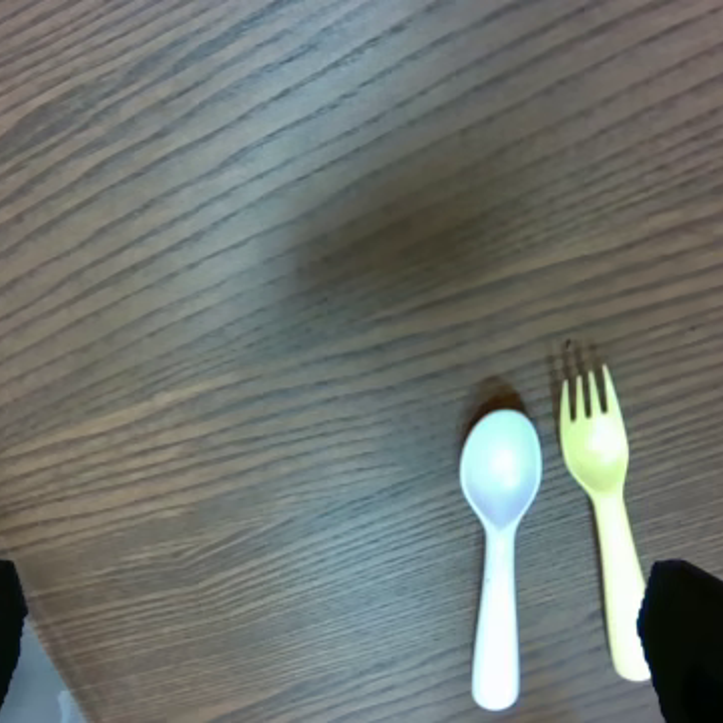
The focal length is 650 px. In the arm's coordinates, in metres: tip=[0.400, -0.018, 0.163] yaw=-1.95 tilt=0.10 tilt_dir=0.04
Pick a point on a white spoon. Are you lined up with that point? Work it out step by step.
White spoon: pixel (503, 448)
Where the gripper would land: (341, 303)
Error right in the picture ~ 0.065 m
Error up in the picture ~ -0.055 m
Picture right, in the arm's axes = (cos(yaw), sin(yaw)) = (cos(-1.95), sin(-1.95)) = (-0.370, -0.929)
Picture up, in the arm's axes = (-sin(yaw), cos(yaw)) = (0.929, -0.370)
Move = error right * picture right + error up * picture up = 0.065 * (-0.370, -0.929) + (-0.055) * (0.929, -0.370) = (-0.075, -0.040) m
Goal = tip + move = (0.400, -0.018) + (-0.075, -0.040) = (0.325, -0.058) m
Distance to move = sqrt((-0.075)**2 + (-0.040)**2) = 0.085 m
Lined up (within 0.02 m)? 0.085 >= 0.02, so no
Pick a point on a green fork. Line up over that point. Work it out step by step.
Green fork: pixel (593, 432)
Where the gripper would land: (341, 303)
Error right in the picture ~ 0.101 m
Error up in the picture ~ -0.048 m
Picture right, in the arm's axes = (cos(yaw), sin(yaw)) = (cos(-1.95), sin(-1.95)) = (-0.370, -0.929)
Picture up, in the arm's axes = (-sin(yaw), cos(yaw)) = (0.929, -0.370)
Move = error right * picture right + error up * picture up = 0.101 * (-0.370, -0.929) + (-0.048) * (0.929, -0.370) = (-0.082, -0.076) m
Goal = tip + move = (0.400, -0.018) + (-0.082, -0.076) = (0.318, -0.094) m
Distance to move = sqrt((-0.082)**2 + (-0.076)**2) = 0.112 m
Lined up before the move (within 0.02 m)? 0.112 >= 0.02, so no
